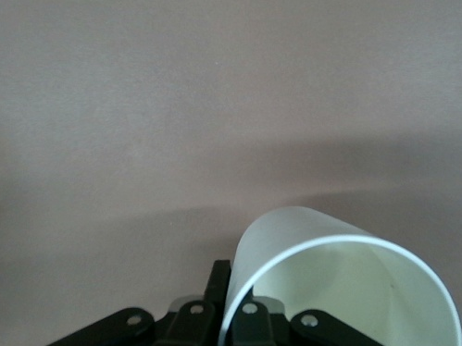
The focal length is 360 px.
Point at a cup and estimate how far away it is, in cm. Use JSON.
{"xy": [359, 270], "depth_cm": 18.0}
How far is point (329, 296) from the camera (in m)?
0.190
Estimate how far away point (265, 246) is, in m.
0.138
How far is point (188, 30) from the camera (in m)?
0.239
